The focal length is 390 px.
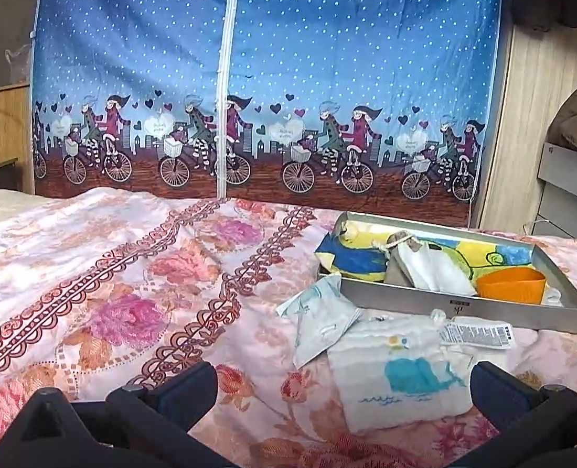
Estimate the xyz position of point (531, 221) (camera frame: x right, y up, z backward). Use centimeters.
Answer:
(83.5, 6.0, -117.1)

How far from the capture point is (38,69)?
3.593ft

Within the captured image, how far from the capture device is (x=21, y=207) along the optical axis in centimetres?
67.9

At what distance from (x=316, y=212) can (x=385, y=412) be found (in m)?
0.499

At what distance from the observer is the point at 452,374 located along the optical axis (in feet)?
0.931

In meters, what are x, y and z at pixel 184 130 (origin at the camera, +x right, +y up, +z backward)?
(-0.311, 0.308, -1.107)

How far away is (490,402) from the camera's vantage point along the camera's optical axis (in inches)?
4.32

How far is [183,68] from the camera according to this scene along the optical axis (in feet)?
3.425

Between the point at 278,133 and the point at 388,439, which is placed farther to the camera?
the point at 278,133

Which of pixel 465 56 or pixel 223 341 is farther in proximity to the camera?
pixel 465 56

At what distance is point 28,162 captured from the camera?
1218mm

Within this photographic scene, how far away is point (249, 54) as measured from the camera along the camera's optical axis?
102.9 centimetres

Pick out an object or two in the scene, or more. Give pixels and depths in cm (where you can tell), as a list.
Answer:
- bed (77, 287): 40.8 cm
- metal tray (466, 311)

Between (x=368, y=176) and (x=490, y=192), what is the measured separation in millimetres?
426

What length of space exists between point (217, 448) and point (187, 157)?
1011 mm

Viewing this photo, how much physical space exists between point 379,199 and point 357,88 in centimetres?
34.8

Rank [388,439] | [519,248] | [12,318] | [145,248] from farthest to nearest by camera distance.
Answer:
1. [519,248]
2. [145,248]
3. [12,318]
4. [388,439]

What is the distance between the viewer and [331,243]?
534 mm
